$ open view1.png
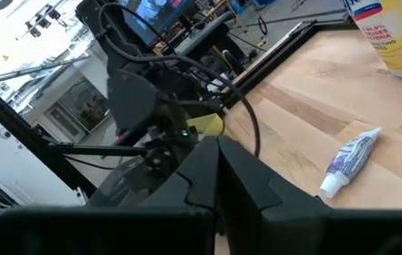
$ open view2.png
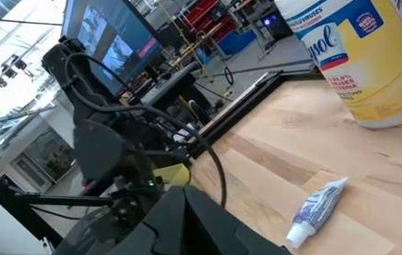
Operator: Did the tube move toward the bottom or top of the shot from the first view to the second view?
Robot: bottom
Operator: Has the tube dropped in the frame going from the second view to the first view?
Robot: no
